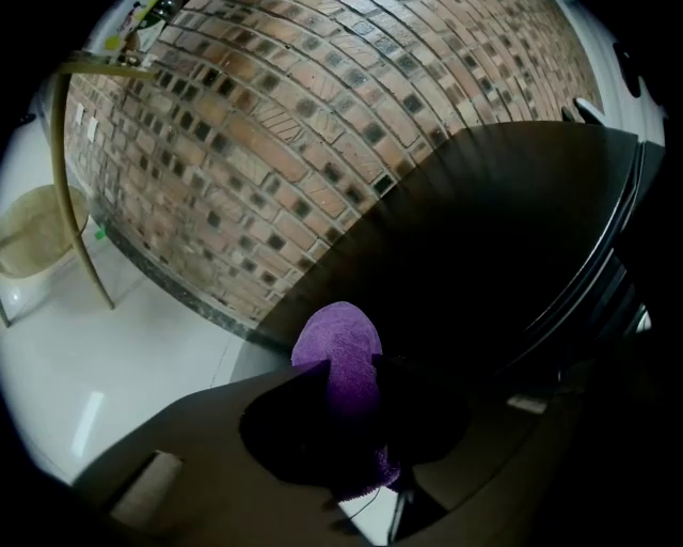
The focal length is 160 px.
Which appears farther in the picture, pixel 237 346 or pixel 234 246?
pixel 237 346

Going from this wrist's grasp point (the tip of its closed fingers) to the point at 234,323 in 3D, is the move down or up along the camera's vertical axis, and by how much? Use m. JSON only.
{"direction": "down", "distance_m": 0.151}

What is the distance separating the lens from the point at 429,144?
0.963 ft

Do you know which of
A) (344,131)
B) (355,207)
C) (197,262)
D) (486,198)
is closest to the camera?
(486,198)

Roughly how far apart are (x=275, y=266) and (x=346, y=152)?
0.361 m

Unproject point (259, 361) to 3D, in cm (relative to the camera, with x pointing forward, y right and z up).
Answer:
(40.1, -25.1, -25.3)

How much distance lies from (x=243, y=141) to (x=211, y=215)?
0.699 feet

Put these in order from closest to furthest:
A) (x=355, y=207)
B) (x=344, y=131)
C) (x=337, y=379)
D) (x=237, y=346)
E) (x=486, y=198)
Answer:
(x=337, y=379), (x=486, y=198), (x=344, y=131), (x=355, y=207), (x=237, y=346)

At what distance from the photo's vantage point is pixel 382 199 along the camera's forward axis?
363mm

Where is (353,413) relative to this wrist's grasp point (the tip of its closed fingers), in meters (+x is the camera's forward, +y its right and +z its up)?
(-0.034, -0.004, -0.027)

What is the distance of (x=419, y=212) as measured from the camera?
0.791 feet

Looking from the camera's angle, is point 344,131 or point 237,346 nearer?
point 344,131

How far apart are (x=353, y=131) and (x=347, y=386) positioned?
42.2cm

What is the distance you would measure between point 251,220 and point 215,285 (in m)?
0.309

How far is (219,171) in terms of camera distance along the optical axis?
29.2 centimetres

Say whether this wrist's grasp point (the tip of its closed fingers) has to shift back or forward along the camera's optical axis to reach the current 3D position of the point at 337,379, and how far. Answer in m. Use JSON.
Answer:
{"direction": "back", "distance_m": 0.026}

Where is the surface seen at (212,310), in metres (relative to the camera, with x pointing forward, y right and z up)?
(0.533, -0.539, -0.145)

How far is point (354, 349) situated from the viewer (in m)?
0.094

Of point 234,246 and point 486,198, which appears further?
point 234,246

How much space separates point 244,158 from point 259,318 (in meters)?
0.558

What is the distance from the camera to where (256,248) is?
423 mm

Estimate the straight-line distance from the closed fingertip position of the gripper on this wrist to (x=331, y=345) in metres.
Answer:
0.024

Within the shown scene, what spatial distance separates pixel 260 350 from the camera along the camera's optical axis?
0.434 meters

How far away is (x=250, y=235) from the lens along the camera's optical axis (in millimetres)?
399

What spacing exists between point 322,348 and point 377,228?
0.270m

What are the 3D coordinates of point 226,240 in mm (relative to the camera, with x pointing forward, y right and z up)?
(400, -347, 98)

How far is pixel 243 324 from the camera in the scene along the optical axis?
0.591 meters
